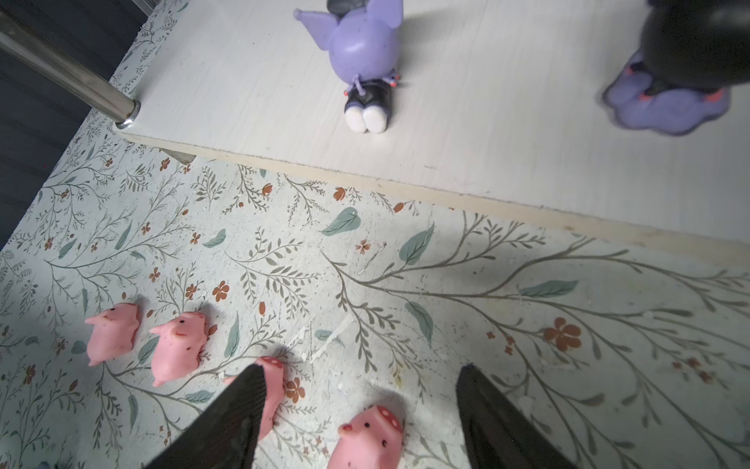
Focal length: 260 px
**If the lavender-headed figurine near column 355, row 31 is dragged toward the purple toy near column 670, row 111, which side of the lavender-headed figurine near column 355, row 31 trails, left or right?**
Left

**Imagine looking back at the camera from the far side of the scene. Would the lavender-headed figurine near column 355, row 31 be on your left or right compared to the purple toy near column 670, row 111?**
Right

